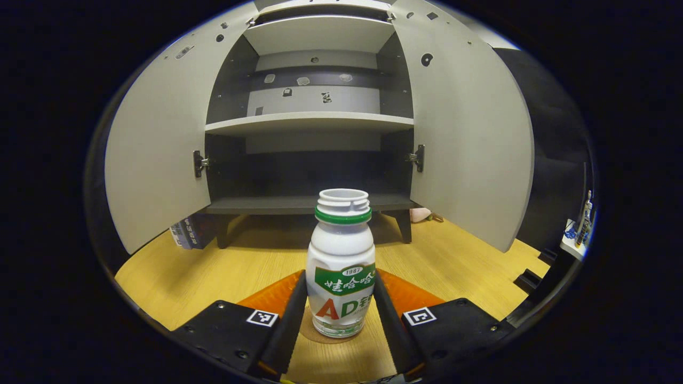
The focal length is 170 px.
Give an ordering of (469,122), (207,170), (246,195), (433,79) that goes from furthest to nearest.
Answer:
(246,195)
(207,170)
(433,79)
(469,122)

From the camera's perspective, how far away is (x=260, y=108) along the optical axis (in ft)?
1.658

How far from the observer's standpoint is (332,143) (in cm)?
55.9

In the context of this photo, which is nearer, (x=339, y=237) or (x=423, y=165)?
(x=339, y=237)

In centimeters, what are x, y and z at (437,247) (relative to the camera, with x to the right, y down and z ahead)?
(24.9, 15.3, 36.8)

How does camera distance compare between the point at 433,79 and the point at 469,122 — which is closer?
the point at 469,122

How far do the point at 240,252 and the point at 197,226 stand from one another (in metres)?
0.138

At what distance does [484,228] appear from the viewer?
160mm

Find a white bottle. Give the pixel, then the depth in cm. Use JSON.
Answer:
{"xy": [341, 272], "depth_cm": 10.2}

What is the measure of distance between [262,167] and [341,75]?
0.498m

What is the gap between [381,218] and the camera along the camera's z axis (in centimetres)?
53.6

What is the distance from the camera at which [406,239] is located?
1.280 ft

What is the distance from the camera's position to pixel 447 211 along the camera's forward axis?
0.788 feet

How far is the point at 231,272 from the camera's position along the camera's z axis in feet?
0.855

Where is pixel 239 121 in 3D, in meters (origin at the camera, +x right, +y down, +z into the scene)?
(-0.205, -0.167, 0.271)

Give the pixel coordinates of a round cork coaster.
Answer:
[308, 331]

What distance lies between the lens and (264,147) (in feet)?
1.729

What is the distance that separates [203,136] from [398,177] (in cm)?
48.7

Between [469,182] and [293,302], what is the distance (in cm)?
25.8
